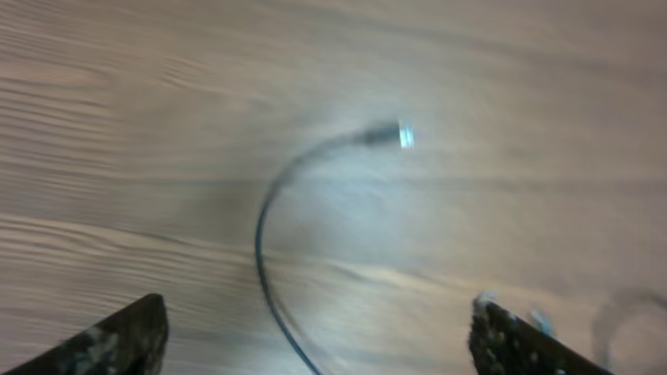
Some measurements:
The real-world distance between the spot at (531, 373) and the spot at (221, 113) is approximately 0.285 m.
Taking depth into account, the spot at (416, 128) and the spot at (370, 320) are 0.170 m apart.
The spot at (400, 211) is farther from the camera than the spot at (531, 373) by 0.249 m.
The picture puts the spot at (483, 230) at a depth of 0.327 m.
